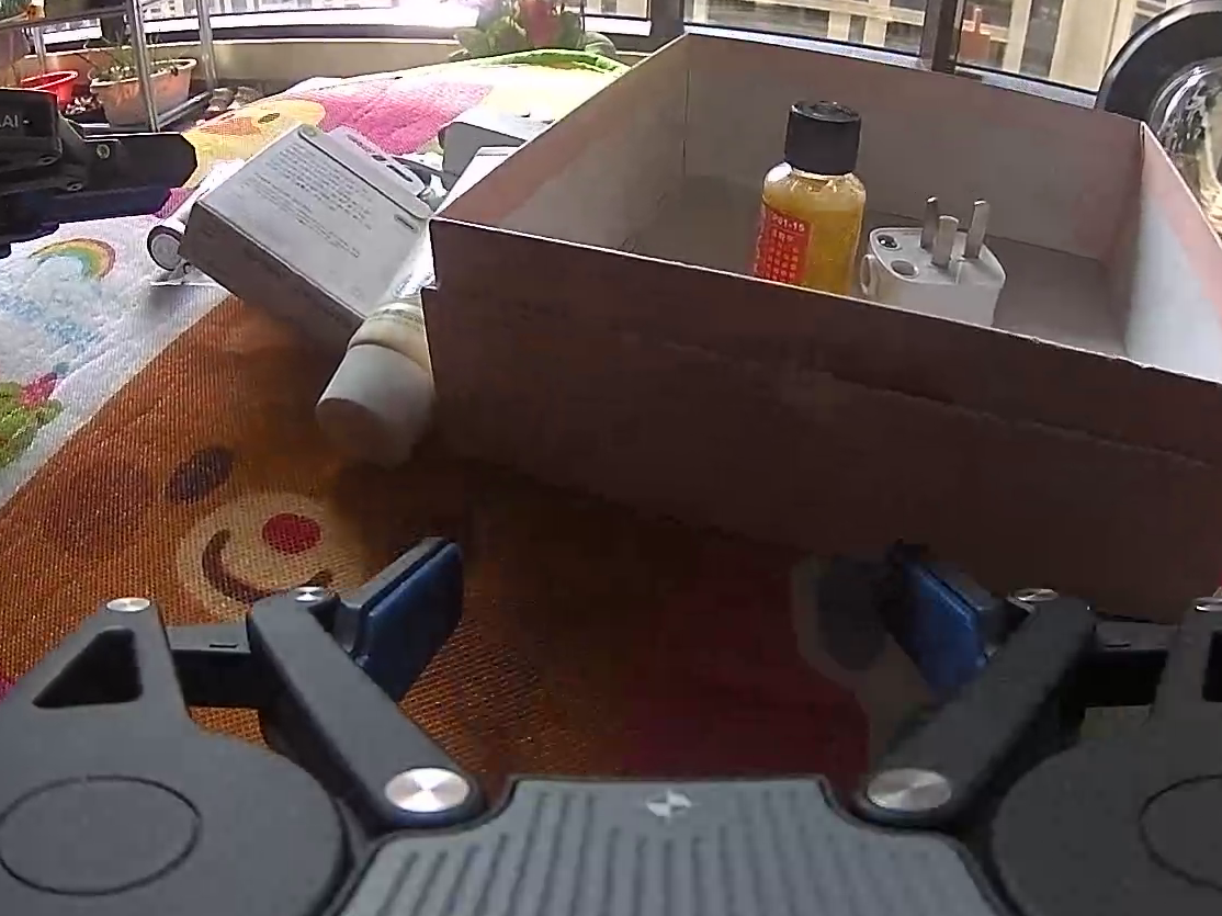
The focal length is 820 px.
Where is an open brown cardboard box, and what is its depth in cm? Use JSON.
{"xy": [860, 371], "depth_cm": 16.4}
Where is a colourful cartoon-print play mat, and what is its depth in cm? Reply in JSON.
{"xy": [143, 427], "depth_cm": 21.6}
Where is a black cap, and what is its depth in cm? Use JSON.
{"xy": [824, 139], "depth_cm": 21.7}
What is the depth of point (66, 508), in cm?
18.4
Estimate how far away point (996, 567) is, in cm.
17.8
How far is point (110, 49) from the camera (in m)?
2.05
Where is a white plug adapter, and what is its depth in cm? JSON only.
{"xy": [931, 270], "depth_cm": 26.2}
